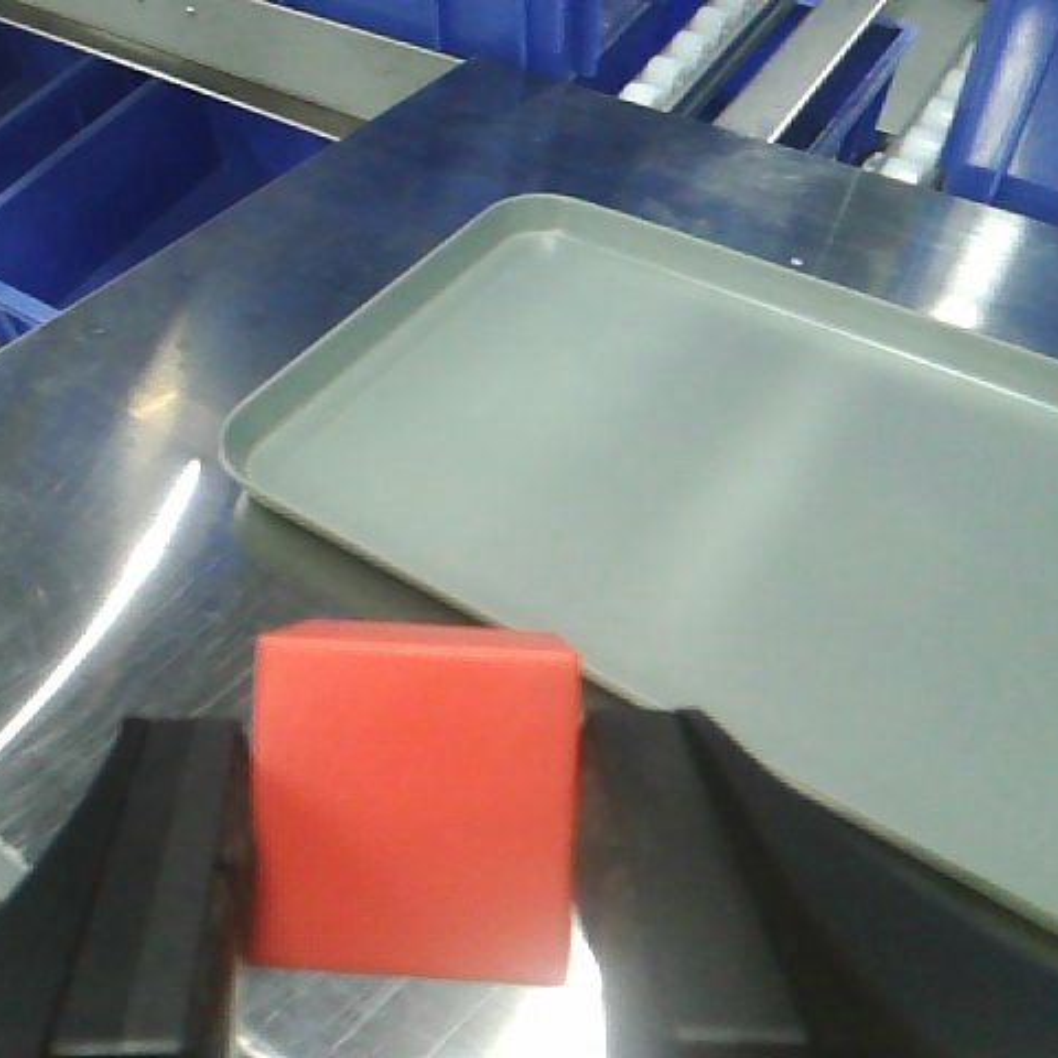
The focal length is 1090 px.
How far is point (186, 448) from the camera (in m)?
0.408
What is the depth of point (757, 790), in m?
0.091
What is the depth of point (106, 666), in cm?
34.1
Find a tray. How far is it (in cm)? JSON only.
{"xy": [810, 512], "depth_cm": 37.9}
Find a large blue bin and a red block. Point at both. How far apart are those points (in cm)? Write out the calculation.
Large blue bin: pixel (173, 155), depth ≈ 130.5 cm
Red block: pixel (413, 743), depth ≈ 10.4 cm
Difference in the image plane ≈ 50.8 cm
Depth difference = 130.5 - 10.4 = 120.1 cm
Total distance = sqrt(difference in the image plane^2 + depth difference^2) = sqrt(50.8^2 + 120.1^2) = 130.4 cm
